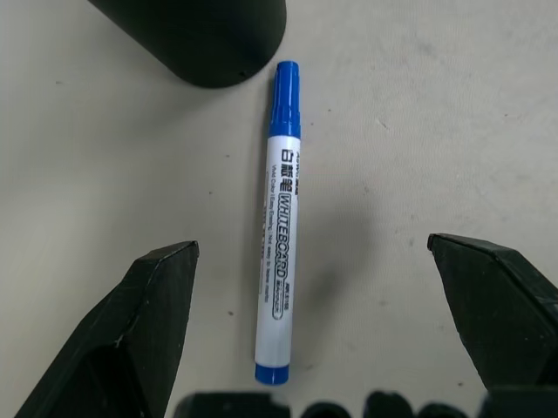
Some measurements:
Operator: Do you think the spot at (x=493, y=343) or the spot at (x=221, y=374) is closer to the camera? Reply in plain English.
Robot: Pretty sure it's the spot at (x=493, y=343).
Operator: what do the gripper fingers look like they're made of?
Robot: black plastic
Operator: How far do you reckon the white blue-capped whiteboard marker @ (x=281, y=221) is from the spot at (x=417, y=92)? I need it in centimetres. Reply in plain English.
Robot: It's about 7.3 centimetres.
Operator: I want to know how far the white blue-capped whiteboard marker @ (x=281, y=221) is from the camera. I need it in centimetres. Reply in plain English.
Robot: Looks like 13.1 centimetres.
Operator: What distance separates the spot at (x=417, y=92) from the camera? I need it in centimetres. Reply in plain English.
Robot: Estimated at 13.4 centimetres.
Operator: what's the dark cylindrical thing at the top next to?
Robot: the capped end of a whiteboard marker
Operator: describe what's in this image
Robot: A white whiteboard marker with a blue cap lies on a pale, speckled surface between two black gripper fingers, with a dark cylindrical object near its cap.
